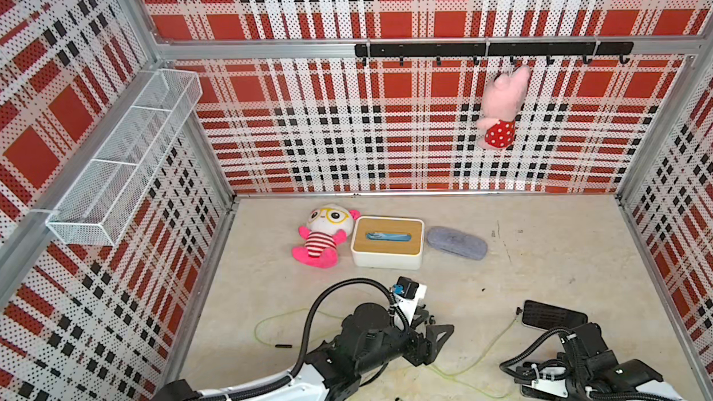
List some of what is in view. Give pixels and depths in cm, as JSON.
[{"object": "white tissue box wooden lid", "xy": [389, 236], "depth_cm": 110.0}, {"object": "grey fabric case", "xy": [442, 238], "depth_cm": 108.9}, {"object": "pink striped plush doll", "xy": [329, 225], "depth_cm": 107.0}]
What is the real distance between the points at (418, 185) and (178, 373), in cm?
79.3
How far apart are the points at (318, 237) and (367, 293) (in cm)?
19.2
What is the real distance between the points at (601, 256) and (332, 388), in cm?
80.7
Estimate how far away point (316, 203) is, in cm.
122.0
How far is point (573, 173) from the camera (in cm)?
122.9
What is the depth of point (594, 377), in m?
0.64
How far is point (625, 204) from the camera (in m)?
1.26
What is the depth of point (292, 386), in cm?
55.7
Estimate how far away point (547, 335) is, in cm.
69.5
